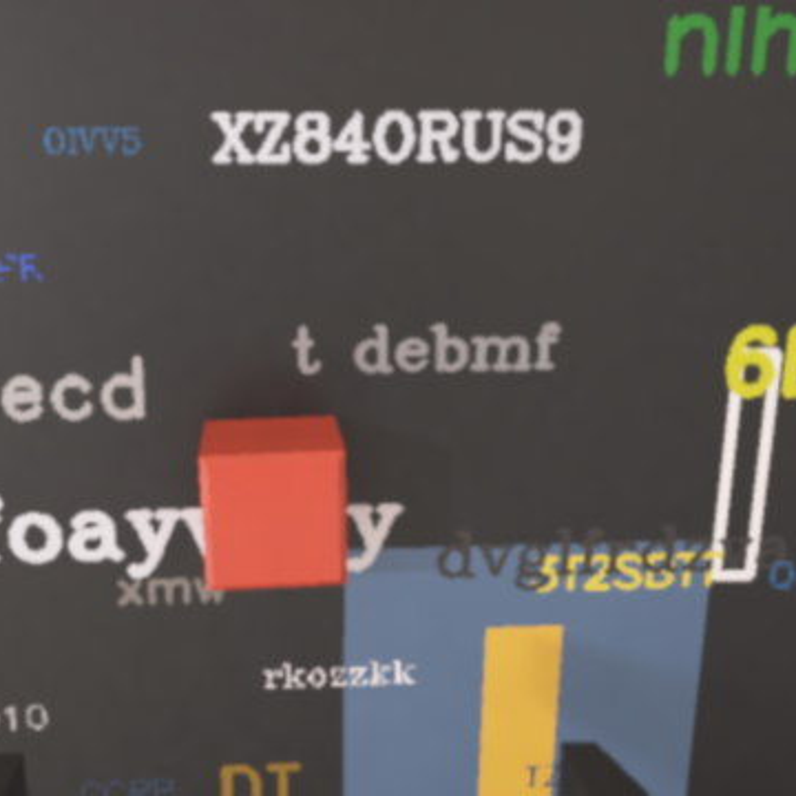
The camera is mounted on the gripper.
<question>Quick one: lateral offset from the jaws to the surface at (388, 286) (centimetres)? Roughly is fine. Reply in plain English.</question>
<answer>Seen from the wrist camera, the surface at (388, 286) is offset from the fingertips by 2 centimetres to the right.</answer>
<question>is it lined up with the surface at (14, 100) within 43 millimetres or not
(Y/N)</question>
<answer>N.</answer>
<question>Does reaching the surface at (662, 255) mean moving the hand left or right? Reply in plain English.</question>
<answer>Relative to the end effector, the surface at (662, 255) falls on the right.</answer>
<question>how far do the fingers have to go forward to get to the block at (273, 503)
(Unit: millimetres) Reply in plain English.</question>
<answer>To be level with the block at (273, 503), the gripper must still advance 69 millimetres.</answer>
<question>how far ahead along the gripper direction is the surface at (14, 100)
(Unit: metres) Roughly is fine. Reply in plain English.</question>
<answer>Ignoring sideways offset, the surface at (14, 100) is ahead of the fingertips along the approach axis by 0.10 metres.</answer>
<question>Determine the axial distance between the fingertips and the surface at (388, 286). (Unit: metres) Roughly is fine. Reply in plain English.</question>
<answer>The gripper's remaining advance to be level with the surface at (388, 286) is 0.10 metres.</answer>
